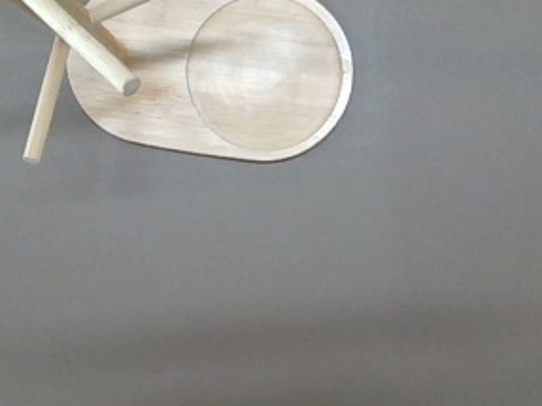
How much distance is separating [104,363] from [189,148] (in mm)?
183

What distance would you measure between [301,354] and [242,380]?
0.05 m

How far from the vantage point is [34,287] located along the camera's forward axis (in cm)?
57.6

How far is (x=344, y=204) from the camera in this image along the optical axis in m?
0.58

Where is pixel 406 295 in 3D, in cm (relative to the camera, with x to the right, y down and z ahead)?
(10.8, 7.4, 58.0)

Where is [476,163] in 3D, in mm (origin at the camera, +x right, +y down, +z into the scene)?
(163, -31, 576)

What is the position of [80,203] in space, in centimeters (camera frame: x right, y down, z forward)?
(-14.8, 0.0, 57.4)

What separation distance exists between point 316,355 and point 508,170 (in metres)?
0.21

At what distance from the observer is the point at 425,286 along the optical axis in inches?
22.82

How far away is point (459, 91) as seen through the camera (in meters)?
0.57

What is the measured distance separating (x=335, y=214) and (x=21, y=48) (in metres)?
0.27

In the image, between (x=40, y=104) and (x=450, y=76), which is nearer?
(x=40, y=104)

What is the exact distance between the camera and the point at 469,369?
1.912 ft

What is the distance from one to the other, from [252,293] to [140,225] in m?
0.10

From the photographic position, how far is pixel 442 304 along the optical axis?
1.904 ft

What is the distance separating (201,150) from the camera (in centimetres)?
56.5

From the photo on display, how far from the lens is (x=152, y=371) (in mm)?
579

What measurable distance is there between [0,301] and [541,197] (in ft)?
1.43

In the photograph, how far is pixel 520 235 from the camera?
1.900 ft

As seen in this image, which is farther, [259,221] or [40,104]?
[259,221]
